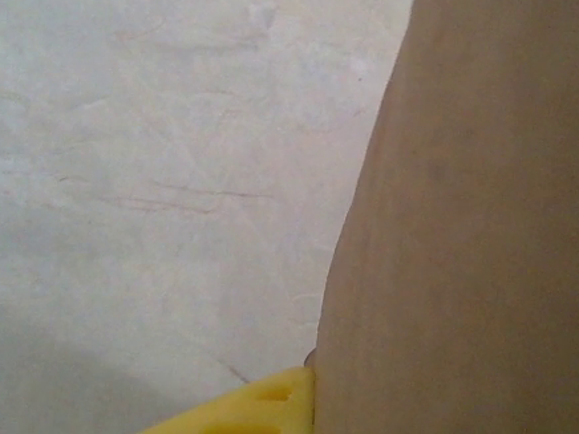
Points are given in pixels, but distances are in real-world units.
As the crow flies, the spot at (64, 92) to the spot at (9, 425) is 8 cm.
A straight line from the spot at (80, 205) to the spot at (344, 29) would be 16 cm long.
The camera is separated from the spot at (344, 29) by 24 cm.
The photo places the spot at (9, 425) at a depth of 12 cm.
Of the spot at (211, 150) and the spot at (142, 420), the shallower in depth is the spot at (142, 420).
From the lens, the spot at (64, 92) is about 14 cm away.
